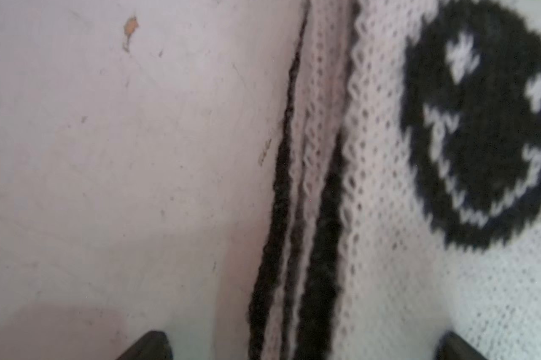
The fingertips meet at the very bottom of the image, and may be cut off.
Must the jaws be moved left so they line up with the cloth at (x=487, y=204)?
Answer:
no
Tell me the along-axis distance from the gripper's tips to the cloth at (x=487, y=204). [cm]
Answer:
The cloth at (x=487, y=204): 0.7 centimeters.
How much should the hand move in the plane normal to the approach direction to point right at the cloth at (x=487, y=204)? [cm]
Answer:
You'd move 5.4 centimeters to the right and 4.8 centimeters up.
